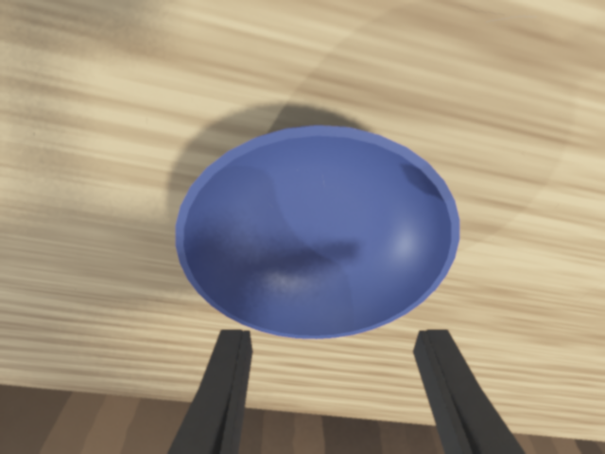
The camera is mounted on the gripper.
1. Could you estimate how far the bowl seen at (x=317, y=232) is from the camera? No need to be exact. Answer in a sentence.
Measured from the camera, the bowl seen at (x=317, y=232) is 15 centimeters away.
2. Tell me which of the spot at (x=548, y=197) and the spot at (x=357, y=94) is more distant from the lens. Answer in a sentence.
Measured from the camera, the farther of the spot at (x=548, y=197) and the spot at (x=357, y=94) is the spot at (x=548, y=197).
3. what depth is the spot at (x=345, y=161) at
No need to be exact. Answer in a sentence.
Measured from the camera, the spot at (x=345, y=161) is 12 centimeters away.
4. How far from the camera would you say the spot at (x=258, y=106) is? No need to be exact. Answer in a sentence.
Relative to the camera, the spot at (x=258, y=106) sits at a depth of 12 centimeters.
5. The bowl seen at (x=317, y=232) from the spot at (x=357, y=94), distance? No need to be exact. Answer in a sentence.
The actual distance between the bowl seen at (x=317, y=232) and the spot at (x=357, y=94) is close to 6 centimeters.
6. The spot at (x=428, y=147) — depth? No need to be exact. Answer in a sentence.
The z-distance from the camera to the spot at (x=428, y=147) is 13 centimeters.
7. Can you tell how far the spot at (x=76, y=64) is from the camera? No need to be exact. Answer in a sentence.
From where the picture was taken, the spot at (x=76, y=64) is about 11 centimeters away.
